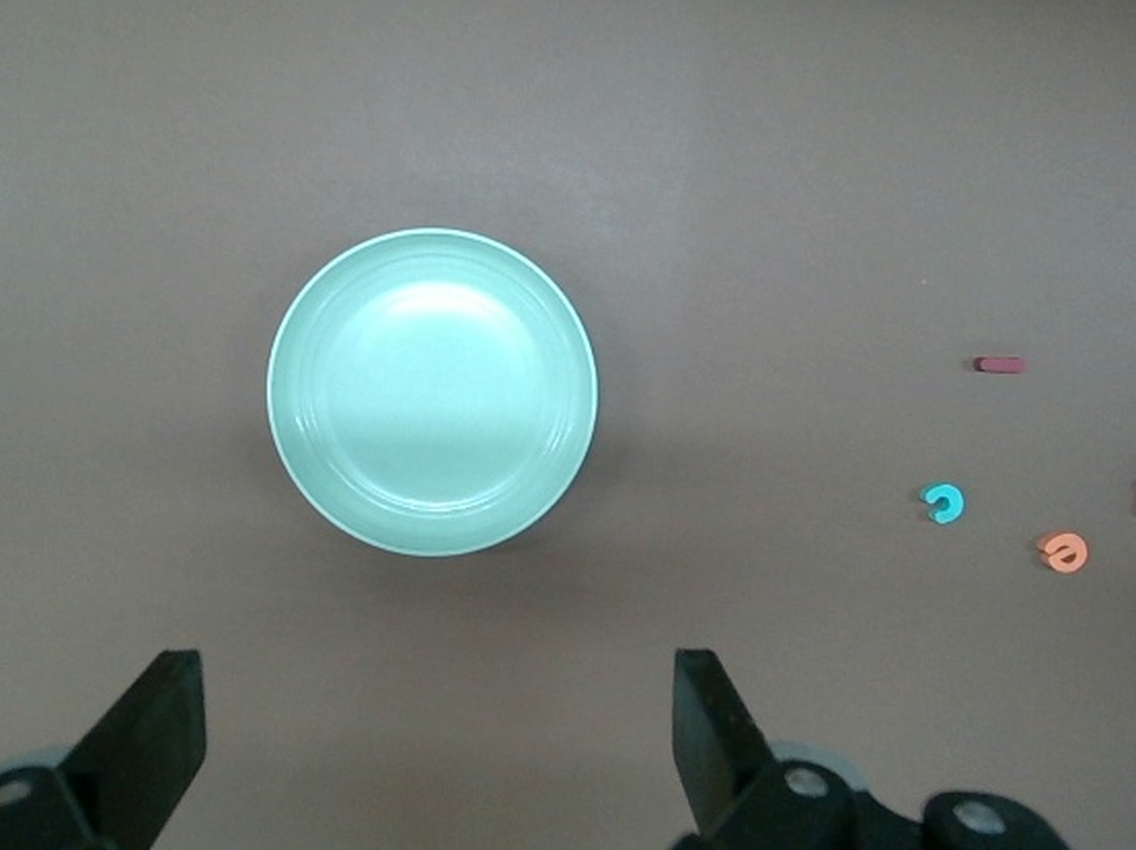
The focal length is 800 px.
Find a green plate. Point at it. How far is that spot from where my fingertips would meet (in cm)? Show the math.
Where the fingertips would meet: at (441, 667), depth ≈ 16.4 cm
Green plate: at (432, 389), depth ≈ 49.8 cm
Ahead = object depth - fingertip depth = 49.8 - 16.4 = 33.4 cm
Right of the fingertips ≈ -2.6 cm
Down from the fingertips ≈ -4.8 cm
Total distance = √(ahead² + right² + down²) = √(33.4² + (-2.6)² + (-4.8)²) = 33.8 cm
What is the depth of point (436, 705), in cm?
52.0
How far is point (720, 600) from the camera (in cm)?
51.1
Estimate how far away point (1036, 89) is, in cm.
48.1
